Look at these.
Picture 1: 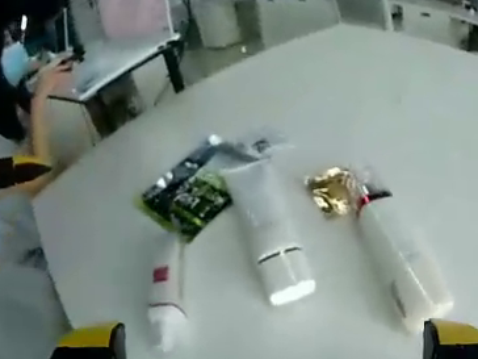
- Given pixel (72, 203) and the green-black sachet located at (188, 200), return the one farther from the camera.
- Pixel (72, 203)
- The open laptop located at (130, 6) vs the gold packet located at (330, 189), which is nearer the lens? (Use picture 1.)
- The gold packet
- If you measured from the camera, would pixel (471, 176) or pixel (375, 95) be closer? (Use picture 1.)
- Pixel (471, 176)
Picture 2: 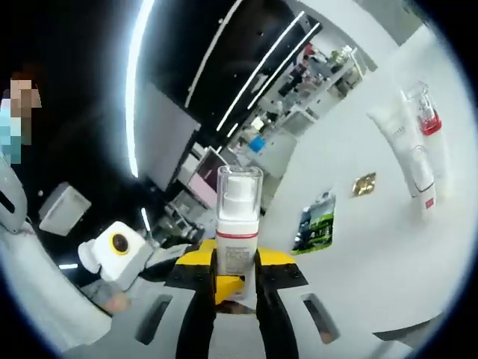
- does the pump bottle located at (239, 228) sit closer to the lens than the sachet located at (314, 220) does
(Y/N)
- Y
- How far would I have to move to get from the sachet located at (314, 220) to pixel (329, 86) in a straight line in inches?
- 90.1 inches
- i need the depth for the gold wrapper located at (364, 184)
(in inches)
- 11.0 inches
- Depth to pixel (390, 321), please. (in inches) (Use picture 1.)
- 7.1 inches
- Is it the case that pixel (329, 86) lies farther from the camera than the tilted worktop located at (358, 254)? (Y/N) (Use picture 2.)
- Y
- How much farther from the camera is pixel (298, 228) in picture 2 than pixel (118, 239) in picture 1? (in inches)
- 3.6 inches
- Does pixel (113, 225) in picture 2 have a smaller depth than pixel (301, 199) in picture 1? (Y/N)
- Y
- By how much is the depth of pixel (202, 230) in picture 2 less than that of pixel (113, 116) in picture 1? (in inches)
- 38.7 inches
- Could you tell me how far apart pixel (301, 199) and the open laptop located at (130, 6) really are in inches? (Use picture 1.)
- 24.4 inches
